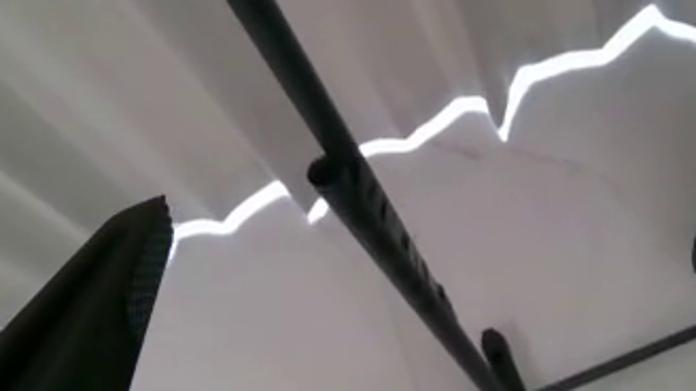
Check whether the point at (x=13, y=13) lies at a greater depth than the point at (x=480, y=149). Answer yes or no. no
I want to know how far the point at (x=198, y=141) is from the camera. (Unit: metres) ~1.31 meters
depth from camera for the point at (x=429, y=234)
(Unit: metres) ~1.26 meters
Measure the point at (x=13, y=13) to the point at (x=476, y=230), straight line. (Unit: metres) ~0.81 meters
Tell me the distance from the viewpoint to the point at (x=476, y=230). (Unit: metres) ~1.23 meters
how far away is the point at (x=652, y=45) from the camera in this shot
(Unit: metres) ~1.30 meters
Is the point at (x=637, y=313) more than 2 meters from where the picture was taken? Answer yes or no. no
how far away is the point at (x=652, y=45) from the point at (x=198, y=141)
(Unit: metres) ~0.87 meters
